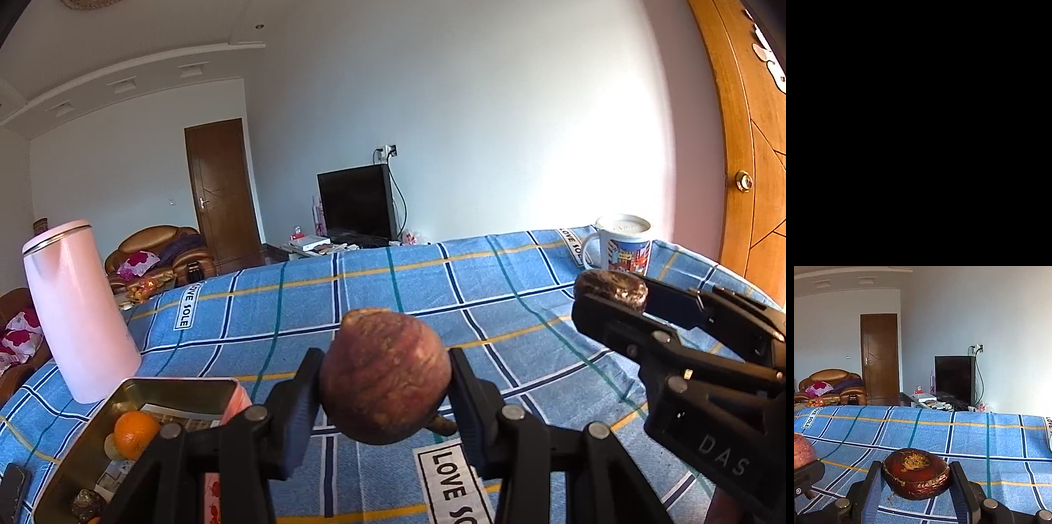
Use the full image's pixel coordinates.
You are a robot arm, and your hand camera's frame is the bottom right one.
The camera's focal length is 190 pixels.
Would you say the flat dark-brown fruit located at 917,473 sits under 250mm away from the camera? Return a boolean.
true
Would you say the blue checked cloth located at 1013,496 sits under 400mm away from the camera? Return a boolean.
true
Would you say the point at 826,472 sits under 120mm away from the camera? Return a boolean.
false
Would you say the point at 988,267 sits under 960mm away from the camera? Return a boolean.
false
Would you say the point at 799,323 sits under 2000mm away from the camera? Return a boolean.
false
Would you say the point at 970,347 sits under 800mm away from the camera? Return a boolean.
false
